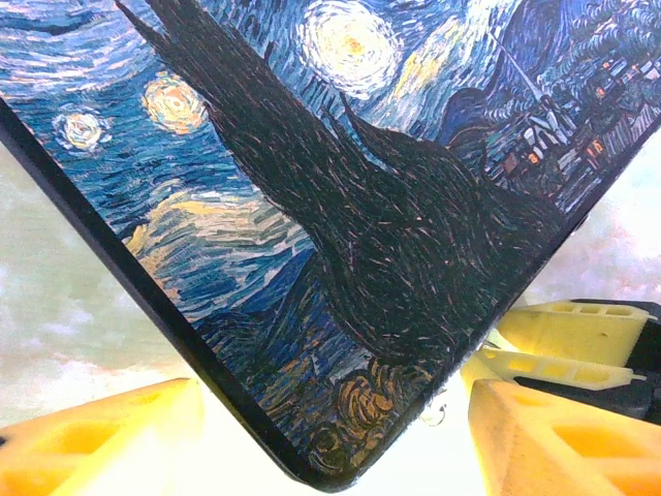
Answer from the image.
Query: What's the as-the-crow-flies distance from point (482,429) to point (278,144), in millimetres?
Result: 84 mm
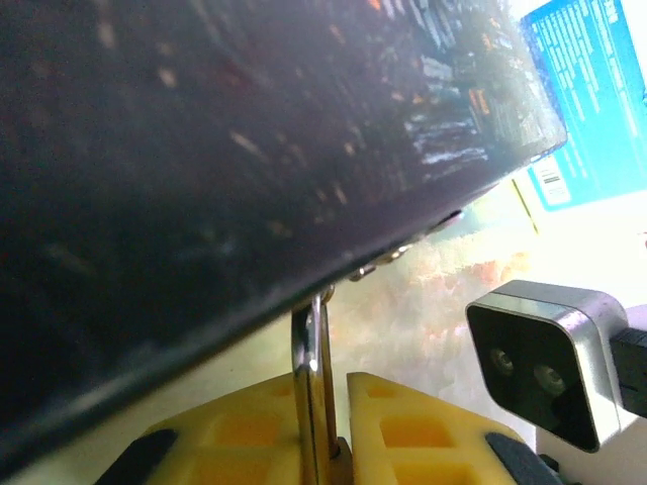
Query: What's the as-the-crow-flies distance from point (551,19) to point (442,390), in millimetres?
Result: 286 mm
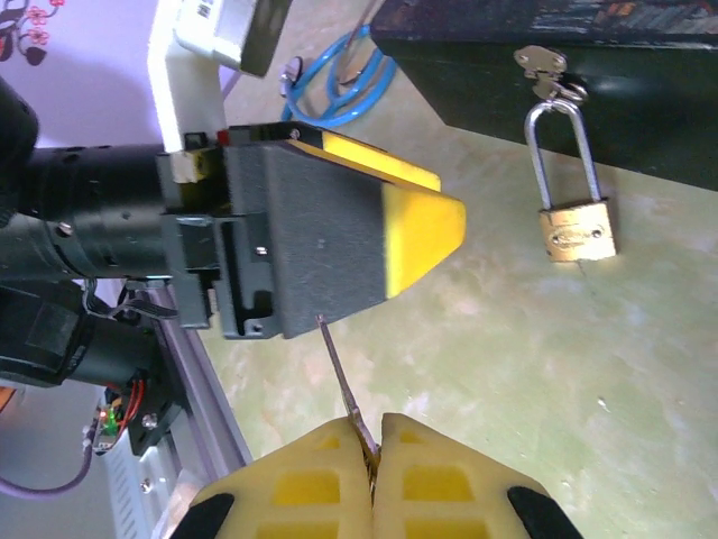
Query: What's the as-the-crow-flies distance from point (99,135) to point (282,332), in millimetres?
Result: 620 mm
